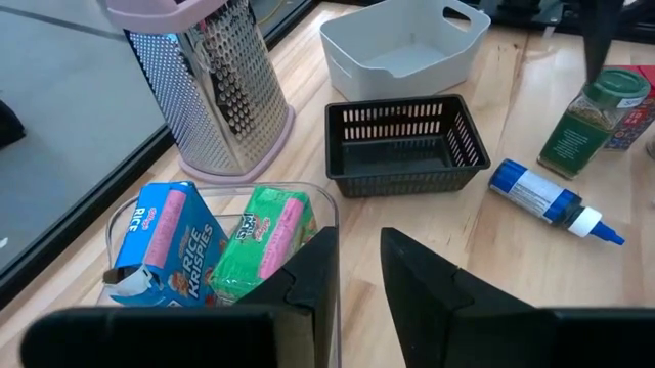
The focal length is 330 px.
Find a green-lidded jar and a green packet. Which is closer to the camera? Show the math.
Green-lidded jar: at (608, 97), depth ≈ 28.1 cm
Green packet: at (276, 228), depth ≈ 20.0 cm
Compare the depths: 20.0 < 28.1
Closer: green packet
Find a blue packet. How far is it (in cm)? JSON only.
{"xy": [176, 239], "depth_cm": 21.0}
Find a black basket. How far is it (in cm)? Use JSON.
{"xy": [405, 147], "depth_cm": 40.3}
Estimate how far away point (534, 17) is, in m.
0.53
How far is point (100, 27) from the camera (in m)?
2.62
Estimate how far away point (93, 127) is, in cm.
185.5
